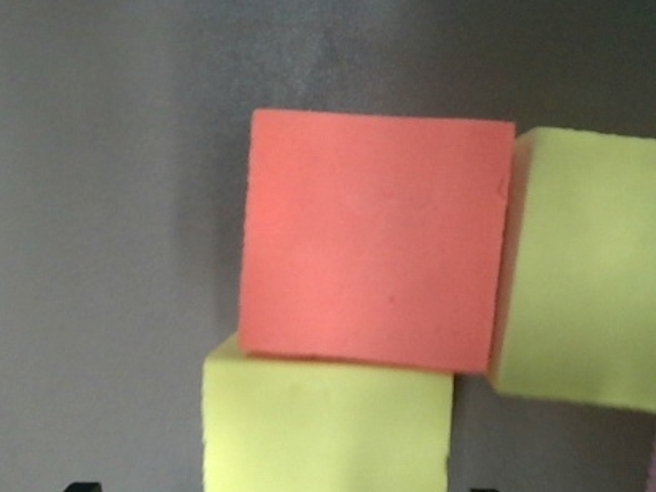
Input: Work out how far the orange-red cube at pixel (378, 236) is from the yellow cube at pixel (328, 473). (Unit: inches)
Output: 2.4
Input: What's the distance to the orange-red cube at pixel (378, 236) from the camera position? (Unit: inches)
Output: 5.8
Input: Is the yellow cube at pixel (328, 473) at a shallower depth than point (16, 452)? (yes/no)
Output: Yes.
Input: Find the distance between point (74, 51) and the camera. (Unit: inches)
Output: 8.2
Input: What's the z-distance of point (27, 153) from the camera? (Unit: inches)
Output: 8.4
